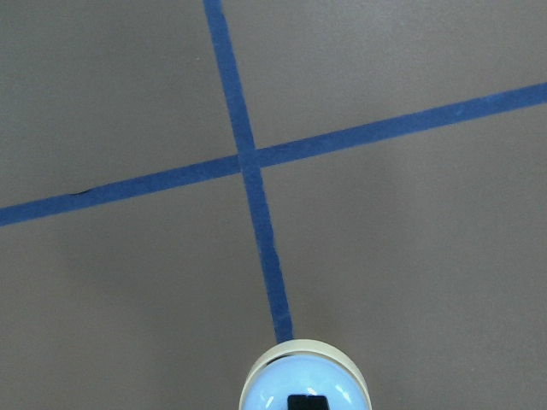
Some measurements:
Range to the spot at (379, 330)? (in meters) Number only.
0.207
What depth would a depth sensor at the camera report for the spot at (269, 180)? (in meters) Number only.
0.212
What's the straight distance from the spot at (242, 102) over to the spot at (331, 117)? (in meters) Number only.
0.048
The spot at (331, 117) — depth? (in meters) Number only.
0.208
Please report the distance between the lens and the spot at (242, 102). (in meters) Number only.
0.213
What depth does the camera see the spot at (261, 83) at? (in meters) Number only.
0.211
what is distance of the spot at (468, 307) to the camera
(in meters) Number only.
0.203
